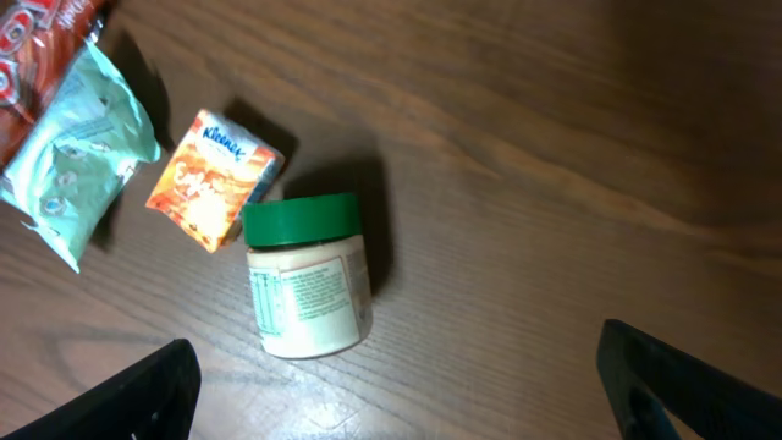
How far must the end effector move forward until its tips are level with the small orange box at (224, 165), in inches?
6.1
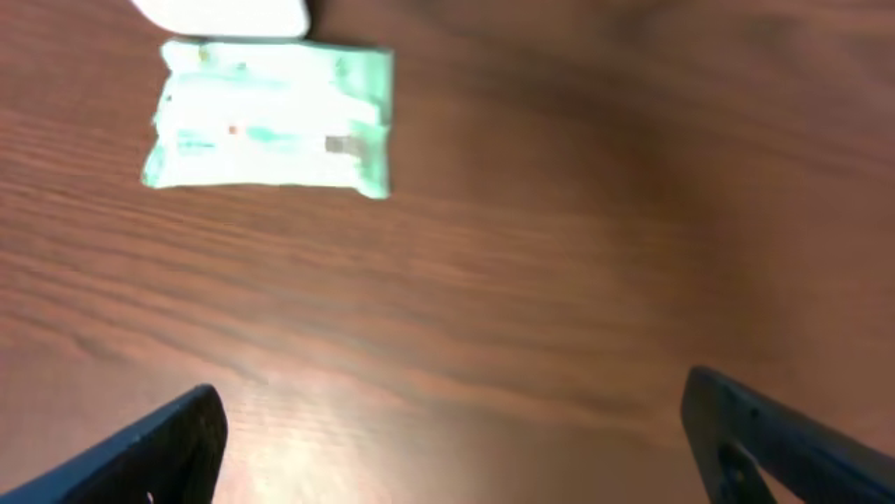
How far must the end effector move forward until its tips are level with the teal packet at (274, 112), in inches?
8.1
